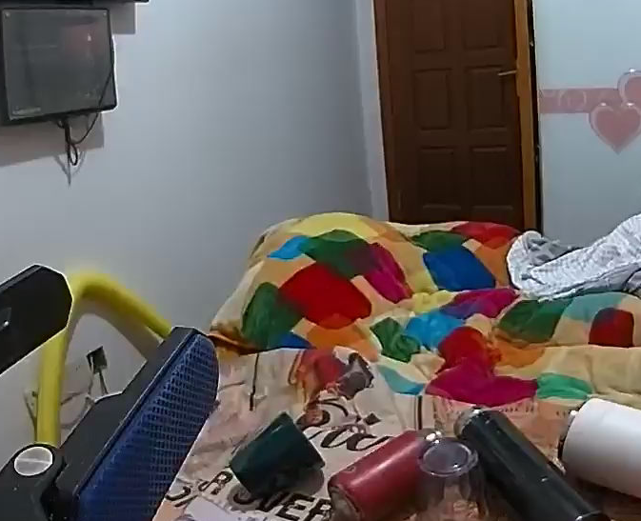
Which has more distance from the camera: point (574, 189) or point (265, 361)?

point (574, 189)

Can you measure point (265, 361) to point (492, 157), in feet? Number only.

7.5

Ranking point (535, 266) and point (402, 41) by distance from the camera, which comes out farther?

point (402, 41)

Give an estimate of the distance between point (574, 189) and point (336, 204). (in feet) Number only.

4.1

